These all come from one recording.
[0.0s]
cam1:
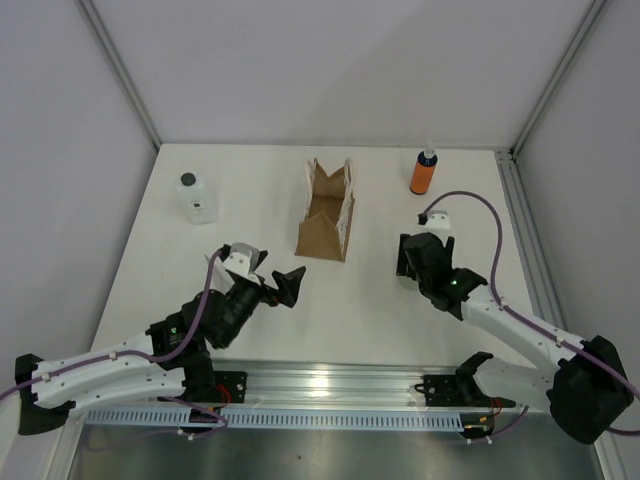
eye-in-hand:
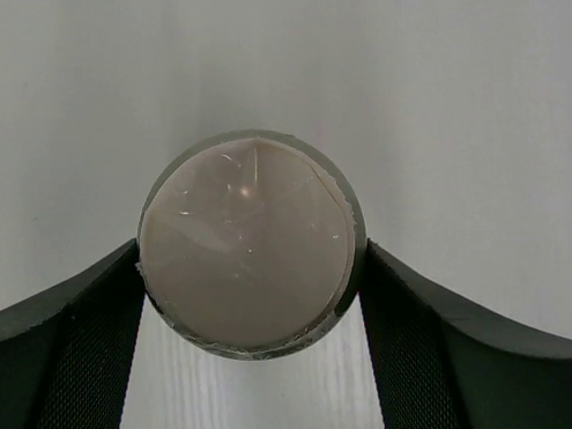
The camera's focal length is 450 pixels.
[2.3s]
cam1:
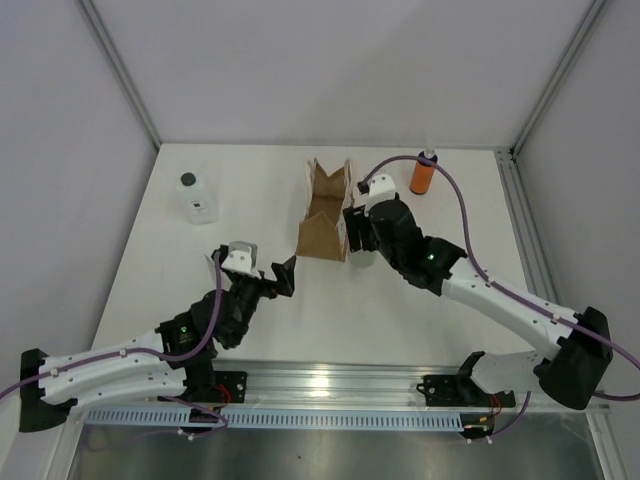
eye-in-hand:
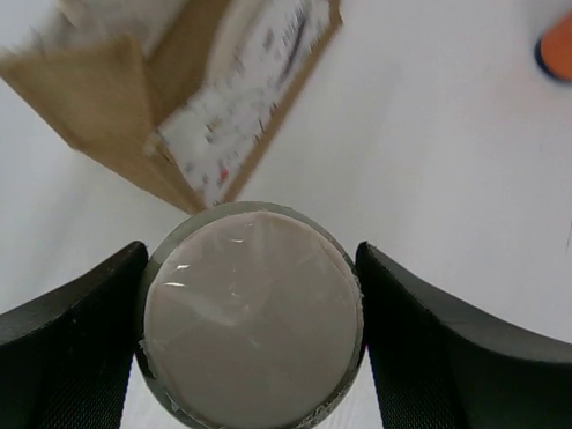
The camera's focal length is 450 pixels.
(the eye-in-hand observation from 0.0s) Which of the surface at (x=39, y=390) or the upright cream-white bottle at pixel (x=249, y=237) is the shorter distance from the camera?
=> The surface at (x=39, y=390)
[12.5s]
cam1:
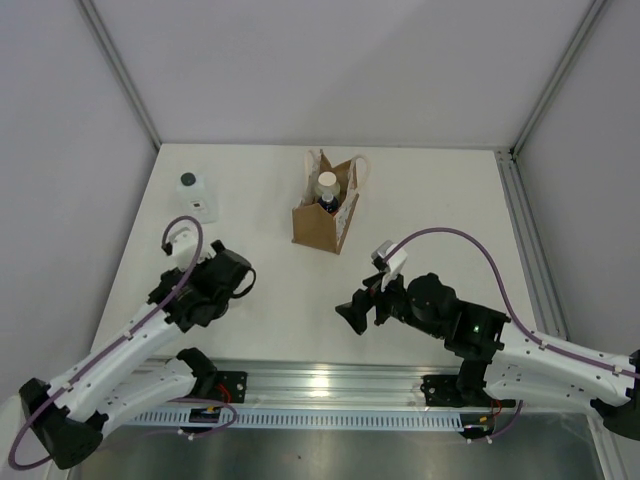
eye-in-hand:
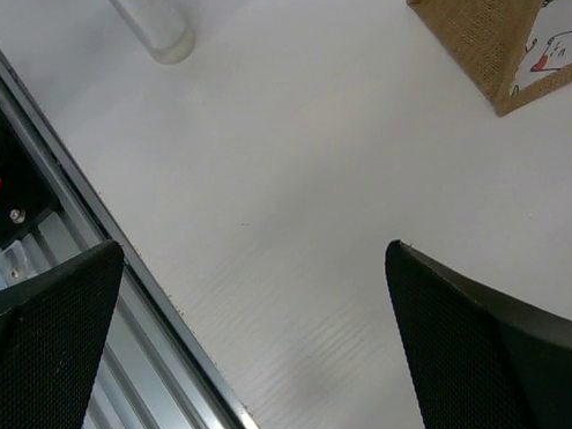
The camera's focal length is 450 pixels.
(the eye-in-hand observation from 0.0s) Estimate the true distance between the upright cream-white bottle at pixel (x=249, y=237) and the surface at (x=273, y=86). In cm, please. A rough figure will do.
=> 16 cm
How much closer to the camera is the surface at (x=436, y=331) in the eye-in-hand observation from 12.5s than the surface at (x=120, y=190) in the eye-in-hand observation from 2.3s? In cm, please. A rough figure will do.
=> 25 cm
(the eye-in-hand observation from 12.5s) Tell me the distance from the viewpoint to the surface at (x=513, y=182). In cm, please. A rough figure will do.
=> 34 cm
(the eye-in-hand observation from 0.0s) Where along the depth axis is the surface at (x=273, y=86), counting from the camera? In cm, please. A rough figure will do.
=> 26 cm
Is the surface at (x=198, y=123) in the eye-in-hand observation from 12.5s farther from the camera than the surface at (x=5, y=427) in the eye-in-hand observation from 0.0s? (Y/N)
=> Y
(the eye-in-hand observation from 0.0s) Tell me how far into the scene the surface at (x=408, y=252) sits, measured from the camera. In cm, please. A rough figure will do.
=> 26 cm
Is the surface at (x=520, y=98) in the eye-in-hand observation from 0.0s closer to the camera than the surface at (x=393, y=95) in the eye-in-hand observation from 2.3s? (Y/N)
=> Y
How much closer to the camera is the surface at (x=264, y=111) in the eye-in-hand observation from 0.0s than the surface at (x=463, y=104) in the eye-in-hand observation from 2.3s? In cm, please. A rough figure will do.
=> 14 cm
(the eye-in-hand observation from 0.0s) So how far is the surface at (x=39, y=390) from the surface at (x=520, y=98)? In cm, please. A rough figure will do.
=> 28 cm
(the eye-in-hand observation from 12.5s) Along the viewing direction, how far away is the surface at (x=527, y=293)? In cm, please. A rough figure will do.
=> 31 cm
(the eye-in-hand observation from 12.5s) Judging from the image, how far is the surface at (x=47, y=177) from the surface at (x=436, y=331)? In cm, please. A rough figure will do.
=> 41 cm
